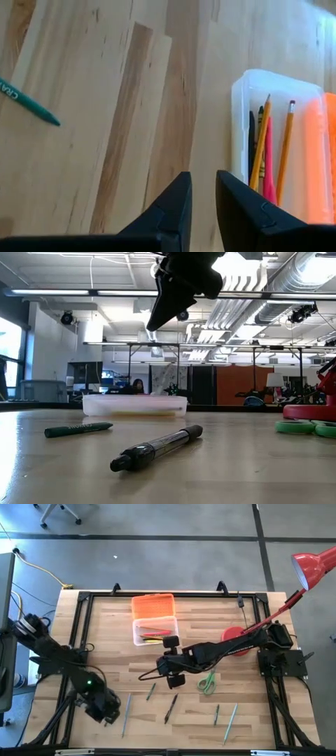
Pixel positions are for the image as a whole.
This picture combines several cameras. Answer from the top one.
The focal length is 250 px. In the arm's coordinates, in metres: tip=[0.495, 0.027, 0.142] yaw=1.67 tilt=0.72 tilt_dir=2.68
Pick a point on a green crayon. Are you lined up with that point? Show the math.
Green crayon: at (5, 87)
Spot straight below the gripper: (125, 188)
Gap right in the picture ≈ -0.103 m
Gap up in the picture ≈ 0.077 m
Picture right, in the arm's axes = (cos(yaw), sin(yaw)) = (cos(1.67), sin(1.67)) = (-0.099, 0.995)
Picture up, in the arm's axes = (-sin(yaw), cos(yaw)) = (-0.995, -0.099)
Move = gap right × picture right + gap up × picture up = -0.103 × (-0.099, 0.995) + 0.077 × (-0.995, -0.099) = (-0.066, -0.110) m
Target = tip + move = (0.495, 0.027) + (-0.066, -0.110) = (0.429, -0.083) m
Distance to move = √((-0.066)² + (-0.110)²) = 0.128 m
Lined up (within 0.02 m)? 0.128 ≥ 0.02, so no
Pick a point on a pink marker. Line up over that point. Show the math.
Pink marker: at (269, 172)
Spot straight below the gripper: (125, 188)
Gap right in the picture ≈ 0.165 m
Gap up in the picture ≈ 0.021 m
Picture right, in the arm's axes = (cos(yaw), sin(yaw)) = (cos(1.67), sin(1.67)) = (-0.099, 0.995)
Picture up, in the arm's axes = (-sin(yaw), cos(yaw)) = (-0.995, -0.099)
Move = gap right × picture right + gap up × picture up = 0.165 × (-0.099, 0.995) + 0.021 × (-0.995, -0.099) = (-0.037, 0.162) m
Target = tip + move = (0.495, 0.027) + (-0.037, 0.162) = (0.458, 0.189) m
Distance to move = √((-0.037)² + 0.162²) = 0.166 m
Lined up to begin with (within 0.02 m)? 0.166 ≥ 0.02, so no
